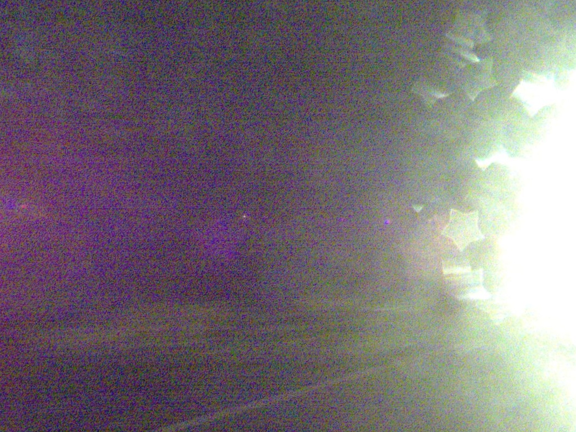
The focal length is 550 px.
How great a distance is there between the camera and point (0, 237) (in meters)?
8.20

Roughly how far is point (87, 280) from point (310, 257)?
4546mm

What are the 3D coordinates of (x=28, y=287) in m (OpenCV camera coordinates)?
(-3.51, 0.94, 7.40)

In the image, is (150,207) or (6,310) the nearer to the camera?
(6,310)

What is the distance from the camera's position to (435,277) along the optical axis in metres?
11.4

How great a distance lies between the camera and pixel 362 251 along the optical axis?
12334 mm

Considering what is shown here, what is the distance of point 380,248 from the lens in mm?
12876

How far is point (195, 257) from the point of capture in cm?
1001

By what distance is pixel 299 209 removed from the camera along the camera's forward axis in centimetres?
1349

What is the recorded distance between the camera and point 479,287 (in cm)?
1120

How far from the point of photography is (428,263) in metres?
12.8

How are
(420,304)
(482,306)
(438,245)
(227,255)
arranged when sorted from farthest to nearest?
(438,245) → (227,255) → (420,304) → (482,306)

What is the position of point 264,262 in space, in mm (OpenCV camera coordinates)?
(-439, 842, 10319)

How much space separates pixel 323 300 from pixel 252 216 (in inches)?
118

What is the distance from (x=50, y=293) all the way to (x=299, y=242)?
214 inches

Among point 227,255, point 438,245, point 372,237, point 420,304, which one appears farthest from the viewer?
point 438,245

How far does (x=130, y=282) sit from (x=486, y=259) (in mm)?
9780

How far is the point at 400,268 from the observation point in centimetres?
1158

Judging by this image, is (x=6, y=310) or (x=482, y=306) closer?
(x=6, y=310)

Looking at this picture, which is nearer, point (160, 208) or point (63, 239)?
point (63, 239)

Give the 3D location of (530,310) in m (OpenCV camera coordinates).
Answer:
(3.97, 1.48, 8.93)

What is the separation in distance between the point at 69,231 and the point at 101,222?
21.3 inches

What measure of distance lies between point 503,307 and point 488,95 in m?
9.26
